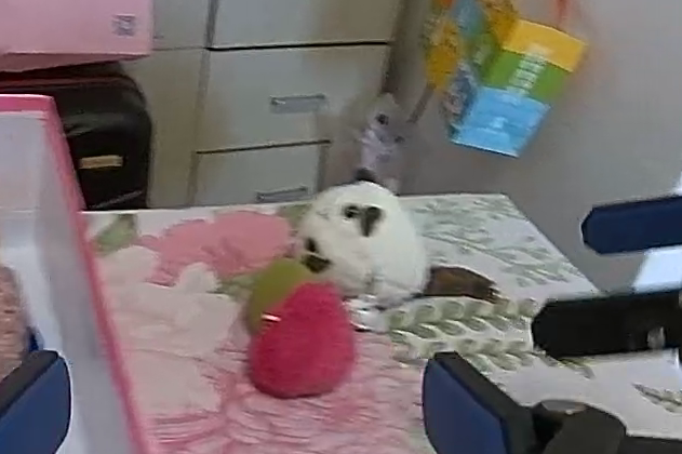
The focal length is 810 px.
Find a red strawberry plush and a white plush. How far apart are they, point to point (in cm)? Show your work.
Red strawberry plush: at (304, 343), depth ≈ 42.0 cm
White plush: at (358, 236), depth ≈ 48.3 cm
Difference in the image plane ≈ 6.4 cm
Depth difference = 48.3 - 42.0 = 6.3 cm
Distance = √(difference in the image plane² + depth difference²) = √(6.4² + 6.3²) = 9.0 cm
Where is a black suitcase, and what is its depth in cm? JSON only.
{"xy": [106, 118], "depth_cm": 99.2}
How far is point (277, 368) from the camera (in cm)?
42.1
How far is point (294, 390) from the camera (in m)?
0.424
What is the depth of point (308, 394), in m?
0.430
